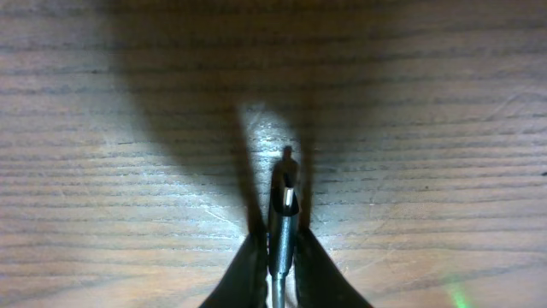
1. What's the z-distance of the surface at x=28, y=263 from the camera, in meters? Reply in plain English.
Measured from the camera, the surface at x=28, y=263 is 0.102 m away.
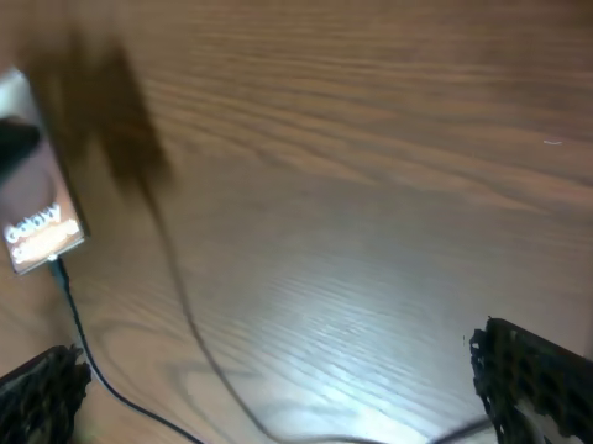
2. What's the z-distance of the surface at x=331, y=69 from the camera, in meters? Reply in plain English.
Measured from the camera, the surface at x=331, y=69 is 0.315 m away.
